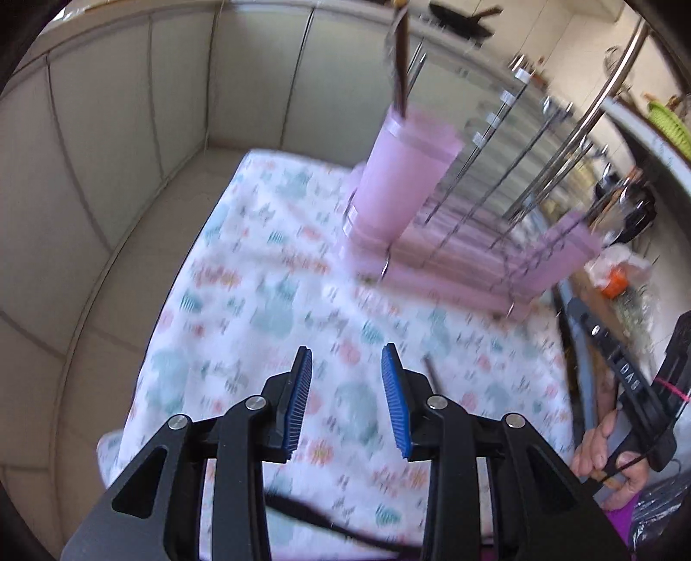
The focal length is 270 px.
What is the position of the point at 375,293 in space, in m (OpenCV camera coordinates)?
(0.029, 0.009, 0.273)

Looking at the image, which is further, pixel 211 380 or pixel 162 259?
pixel 162 259

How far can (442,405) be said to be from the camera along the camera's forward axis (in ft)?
0.244

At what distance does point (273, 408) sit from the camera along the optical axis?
0.077 m

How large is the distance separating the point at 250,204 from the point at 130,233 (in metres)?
0.768

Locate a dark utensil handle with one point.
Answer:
(319, 518)

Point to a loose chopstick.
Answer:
(432, 373)

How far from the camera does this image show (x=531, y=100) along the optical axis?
0.668 metres

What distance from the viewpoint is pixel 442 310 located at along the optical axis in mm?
289

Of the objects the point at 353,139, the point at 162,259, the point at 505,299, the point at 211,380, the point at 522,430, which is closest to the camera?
the point at 522,430

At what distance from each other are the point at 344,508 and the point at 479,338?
9.30 inches

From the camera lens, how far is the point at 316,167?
348mm

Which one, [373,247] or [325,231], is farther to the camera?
[325,231]

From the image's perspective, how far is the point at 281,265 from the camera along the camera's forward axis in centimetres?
25.9

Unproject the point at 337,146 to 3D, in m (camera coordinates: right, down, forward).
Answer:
(-0.042, -0.592, 1.033)

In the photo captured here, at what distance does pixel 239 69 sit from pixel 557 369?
1290 millimetres

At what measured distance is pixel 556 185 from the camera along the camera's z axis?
523mm

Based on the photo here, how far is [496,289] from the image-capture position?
0.931 feet

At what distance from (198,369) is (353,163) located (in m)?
1.111
